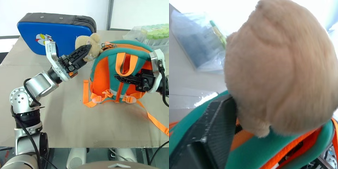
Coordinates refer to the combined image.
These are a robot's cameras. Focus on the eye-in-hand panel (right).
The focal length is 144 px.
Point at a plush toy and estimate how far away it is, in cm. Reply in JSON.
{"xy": [281, 72], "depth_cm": 6.8}
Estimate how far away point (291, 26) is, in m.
0.070
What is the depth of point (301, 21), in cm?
7.2
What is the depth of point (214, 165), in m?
0.063
